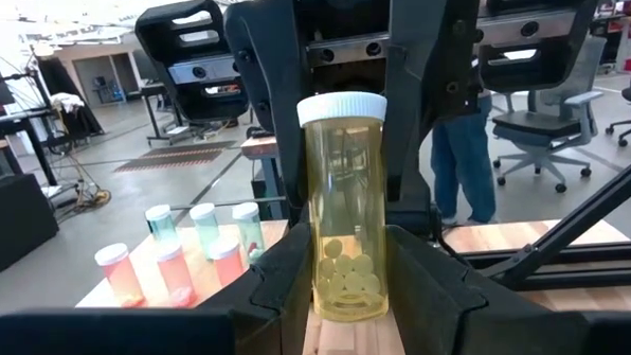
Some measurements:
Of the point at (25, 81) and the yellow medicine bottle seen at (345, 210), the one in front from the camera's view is the yellow medicine bottle seen at (345, 210).
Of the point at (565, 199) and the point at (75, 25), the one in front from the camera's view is the point at (565, 199).
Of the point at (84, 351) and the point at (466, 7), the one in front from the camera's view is the point at (84, 351).
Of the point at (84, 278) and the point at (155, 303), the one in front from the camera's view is the point at (155, 303).
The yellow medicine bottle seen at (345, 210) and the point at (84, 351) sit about 0.07 meters from each other.
